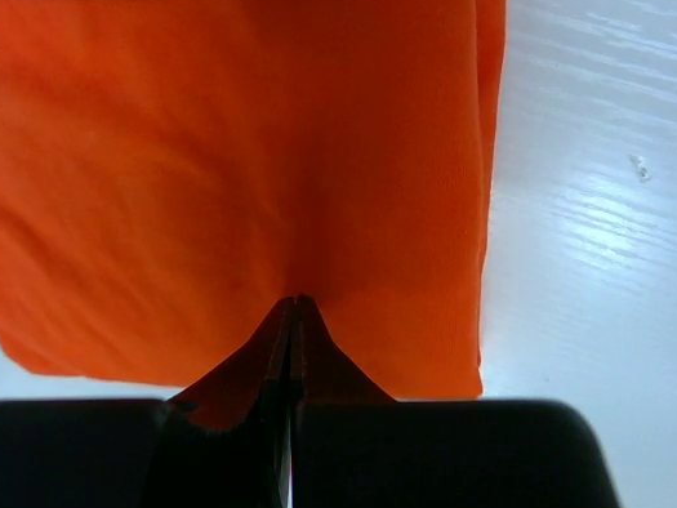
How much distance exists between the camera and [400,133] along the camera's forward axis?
130 millimetres

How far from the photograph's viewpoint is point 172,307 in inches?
6.81

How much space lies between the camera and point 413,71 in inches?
4.83

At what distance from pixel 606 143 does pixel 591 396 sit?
0.316 feet

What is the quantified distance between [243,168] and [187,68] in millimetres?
31

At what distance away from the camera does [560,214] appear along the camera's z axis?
148 millimetres

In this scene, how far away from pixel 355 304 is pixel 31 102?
116 mm

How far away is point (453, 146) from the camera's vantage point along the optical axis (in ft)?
0.424

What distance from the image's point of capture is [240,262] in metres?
0.160

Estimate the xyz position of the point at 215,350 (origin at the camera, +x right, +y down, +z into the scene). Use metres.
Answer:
(-0.043, 0.033, 0.177)

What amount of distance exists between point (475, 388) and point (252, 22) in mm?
131

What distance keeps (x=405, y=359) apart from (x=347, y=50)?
0.307ft

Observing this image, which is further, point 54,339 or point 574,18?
point 54,339

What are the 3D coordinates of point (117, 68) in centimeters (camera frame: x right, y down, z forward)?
(-6.2, -5.2, 13.9)

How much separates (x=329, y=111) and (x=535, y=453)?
0.370 feet

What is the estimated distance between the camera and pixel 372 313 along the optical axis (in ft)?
0.509

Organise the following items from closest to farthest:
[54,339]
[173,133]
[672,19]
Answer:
[672,19] → [173,133] → [54,339]

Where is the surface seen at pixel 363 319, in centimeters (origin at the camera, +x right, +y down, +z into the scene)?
(0.7, 2.0, 15.7)

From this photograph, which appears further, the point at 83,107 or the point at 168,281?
the point at 168,281

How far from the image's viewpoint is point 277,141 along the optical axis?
14.0 centimetres

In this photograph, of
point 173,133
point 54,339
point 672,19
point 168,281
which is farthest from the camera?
point 54,339

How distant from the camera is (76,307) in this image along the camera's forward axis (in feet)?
0.596

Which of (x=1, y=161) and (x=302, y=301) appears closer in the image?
(x=302, y=301)
